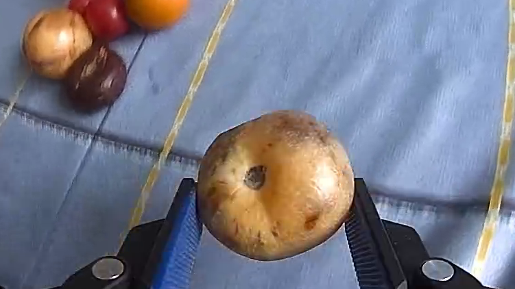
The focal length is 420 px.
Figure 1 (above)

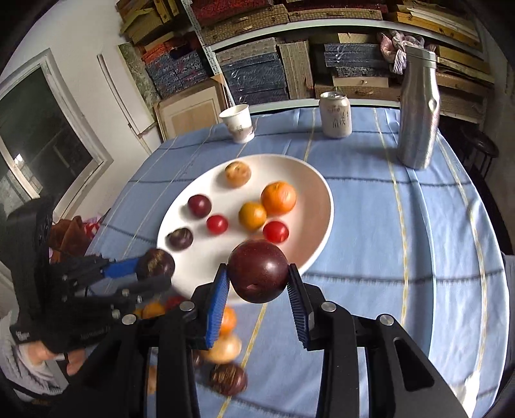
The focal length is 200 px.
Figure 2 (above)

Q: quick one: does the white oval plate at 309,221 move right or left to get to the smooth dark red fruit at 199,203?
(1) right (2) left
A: (2) left
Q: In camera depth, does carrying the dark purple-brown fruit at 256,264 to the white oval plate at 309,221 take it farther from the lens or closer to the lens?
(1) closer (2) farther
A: (2) farther
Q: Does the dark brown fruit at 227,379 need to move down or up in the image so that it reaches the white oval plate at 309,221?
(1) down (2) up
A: (2) up
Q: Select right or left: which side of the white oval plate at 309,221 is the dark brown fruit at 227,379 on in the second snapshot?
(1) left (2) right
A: (1) left
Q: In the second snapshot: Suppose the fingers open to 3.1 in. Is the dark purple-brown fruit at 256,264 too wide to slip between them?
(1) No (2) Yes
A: (1) No
